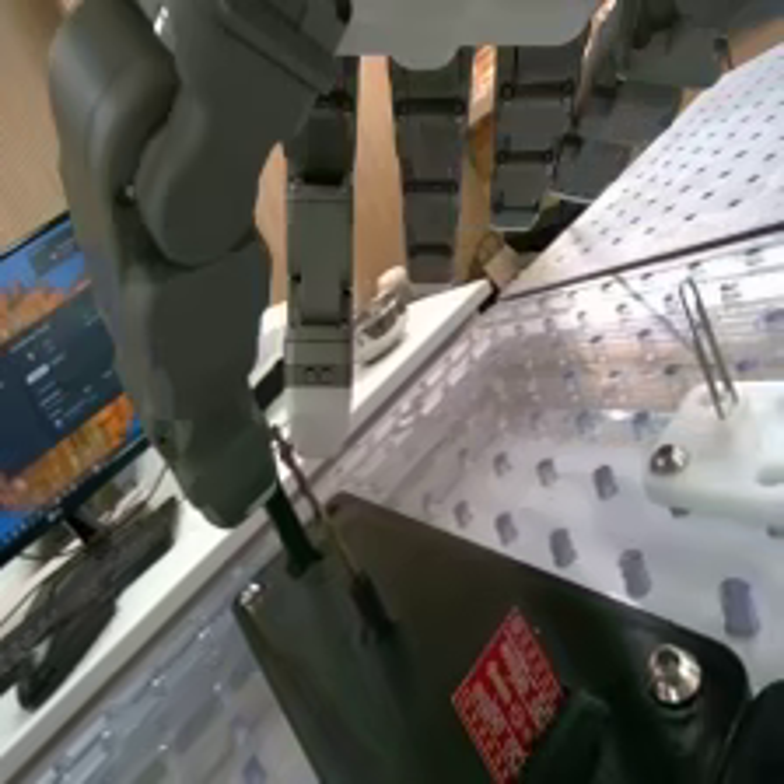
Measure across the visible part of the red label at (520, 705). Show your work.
True span ≈ 1.9 cm
Edges: (472, 673), (548, 723)
Span in the image = √((548 - 472)² + (723 - 673)²) = 91 px
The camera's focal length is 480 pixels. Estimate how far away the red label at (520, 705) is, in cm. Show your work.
Depth = focal length · true span / span in the image = 480 · 1.9 / 91 = 10.0 cm
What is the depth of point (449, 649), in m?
0.130
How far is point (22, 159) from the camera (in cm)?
215.1
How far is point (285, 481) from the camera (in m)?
0.582
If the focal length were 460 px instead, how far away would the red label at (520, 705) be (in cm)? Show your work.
Depth = focal length · true span / span in the image = 460 · 1.9 / 91 = 9.6 cm
